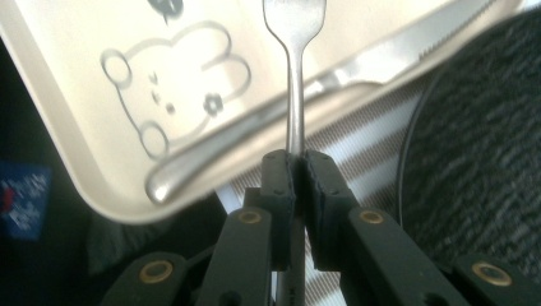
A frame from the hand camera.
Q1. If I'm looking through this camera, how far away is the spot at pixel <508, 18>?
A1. 0.136 m

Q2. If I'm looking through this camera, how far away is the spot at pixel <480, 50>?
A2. 0.136 m

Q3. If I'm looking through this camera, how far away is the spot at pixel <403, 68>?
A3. 0.150 m

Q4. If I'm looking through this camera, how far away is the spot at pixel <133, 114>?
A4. 0.154 m

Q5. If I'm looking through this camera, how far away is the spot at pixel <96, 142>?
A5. 0.153 m

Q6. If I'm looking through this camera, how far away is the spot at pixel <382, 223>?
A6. 0.066 m

